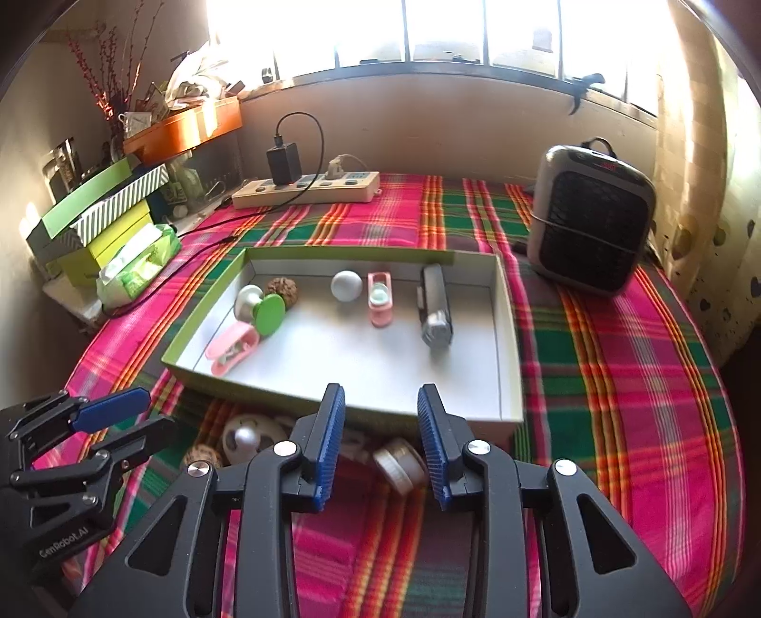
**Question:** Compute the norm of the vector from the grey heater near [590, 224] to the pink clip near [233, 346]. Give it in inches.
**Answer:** A straight line from the grey heater to the pink clip would be 12.0 inches long.

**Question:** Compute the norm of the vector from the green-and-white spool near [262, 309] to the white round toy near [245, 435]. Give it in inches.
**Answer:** A straight line from the green-and-white spool to the white round toy would be 3.9 inches long.

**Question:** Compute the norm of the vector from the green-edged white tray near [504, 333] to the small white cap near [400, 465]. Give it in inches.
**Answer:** A straight line from the green-edged white tray to the small white cap would be 4.5 inches long.

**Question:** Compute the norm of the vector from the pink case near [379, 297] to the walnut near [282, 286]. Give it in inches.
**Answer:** A straight line from the pink case to the walnut would be 3.3 inches long.

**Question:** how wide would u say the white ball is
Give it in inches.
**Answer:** To fit around the white ball, the fingers should spread 1.0 inches.

